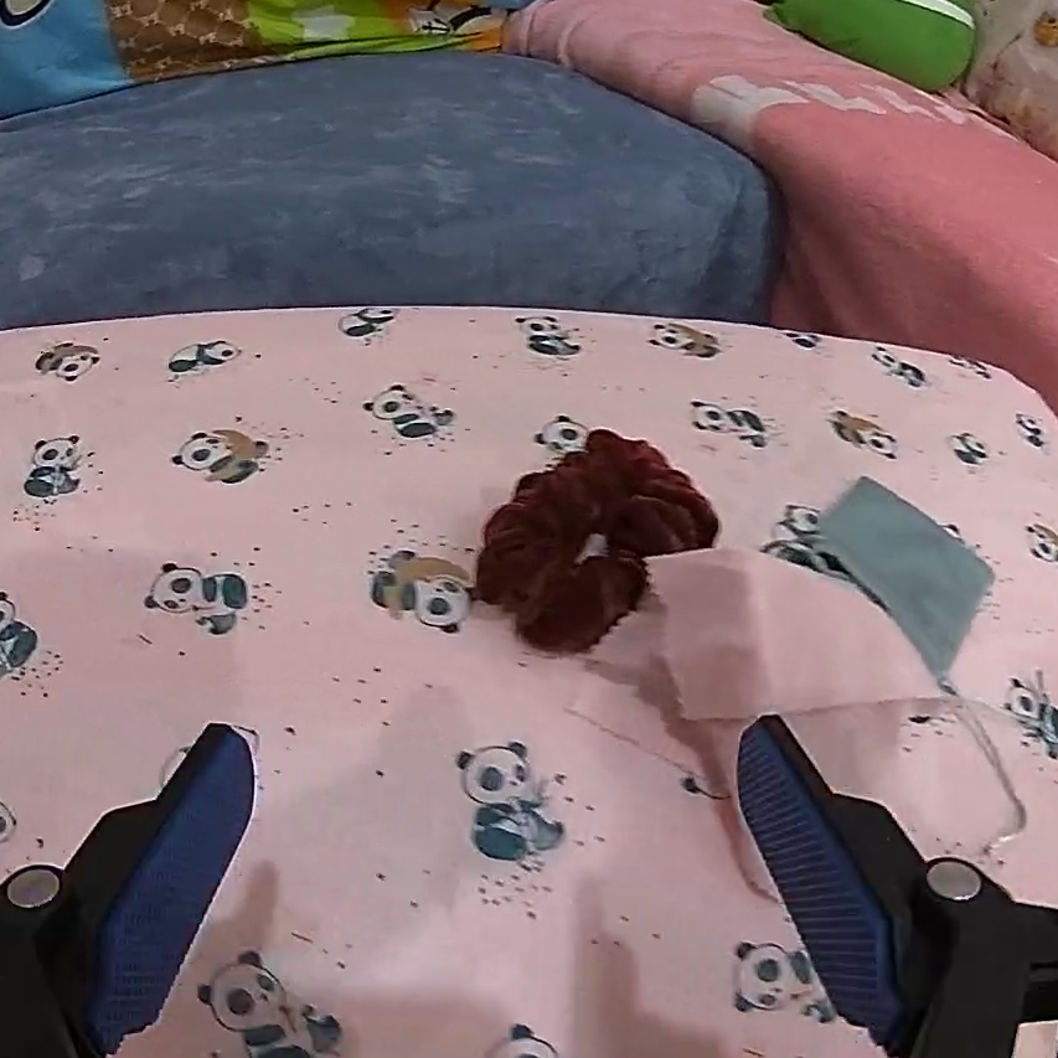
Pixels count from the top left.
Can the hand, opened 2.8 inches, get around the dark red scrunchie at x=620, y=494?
yes
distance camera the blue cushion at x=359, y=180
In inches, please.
19 inches
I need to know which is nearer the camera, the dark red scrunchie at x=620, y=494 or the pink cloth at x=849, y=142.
the dark red scrunchie
